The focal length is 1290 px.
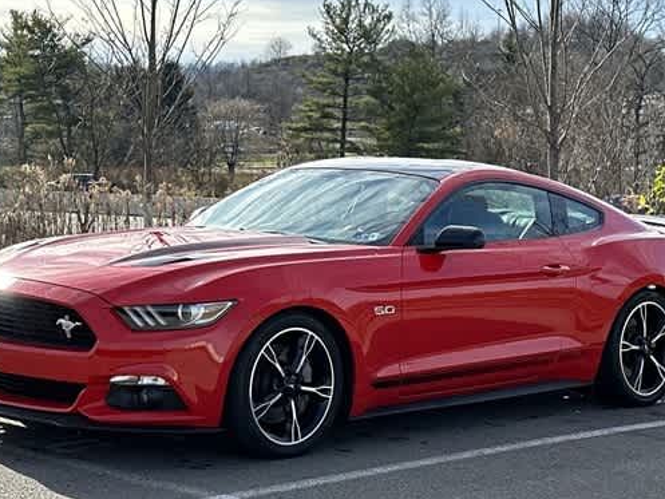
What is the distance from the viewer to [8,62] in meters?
59.9

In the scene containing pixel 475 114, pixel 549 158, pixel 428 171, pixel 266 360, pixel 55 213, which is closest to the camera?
pixel 266 360

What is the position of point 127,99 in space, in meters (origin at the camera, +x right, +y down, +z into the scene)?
(-2.53, -1.85, 15.96)

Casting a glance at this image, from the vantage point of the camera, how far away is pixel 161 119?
16.4 meters

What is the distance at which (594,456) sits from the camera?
6.67 meters

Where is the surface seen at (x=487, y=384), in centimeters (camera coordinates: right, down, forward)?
(87, 76, 725)

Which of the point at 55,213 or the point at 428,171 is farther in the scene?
the point at 55,213

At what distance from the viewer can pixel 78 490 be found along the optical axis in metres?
5.50

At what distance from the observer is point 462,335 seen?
7.01m

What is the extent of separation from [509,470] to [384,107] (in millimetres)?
54677

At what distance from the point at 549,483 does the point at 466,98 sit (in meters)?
55.1

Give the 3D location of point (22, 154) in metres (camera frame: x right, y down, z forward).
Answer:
(-14.25, -4.36, 59.34)

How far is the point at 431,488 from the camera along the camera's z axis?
19.1ft

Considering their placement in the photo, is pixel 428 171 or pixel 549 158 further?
pixel 549 158

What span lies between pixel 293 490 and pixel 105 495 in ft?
2.72

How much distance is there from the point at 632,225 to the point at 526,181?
36.1 inches

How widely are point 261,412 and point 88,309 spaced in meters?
0.98

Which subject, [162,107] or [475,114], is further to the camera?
[475,114]

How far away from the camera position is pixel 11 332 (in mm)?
6161

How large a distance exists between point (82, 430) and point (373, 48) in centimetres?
5823

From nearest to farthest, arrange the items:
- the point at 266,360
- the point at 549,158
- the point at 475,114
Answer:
1. the point at 266,360
2. the point at 549,158
3. the point at 475,114

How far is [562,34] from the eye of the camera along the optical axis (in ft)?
46.3

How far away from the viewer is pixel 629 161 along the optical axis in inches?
1722
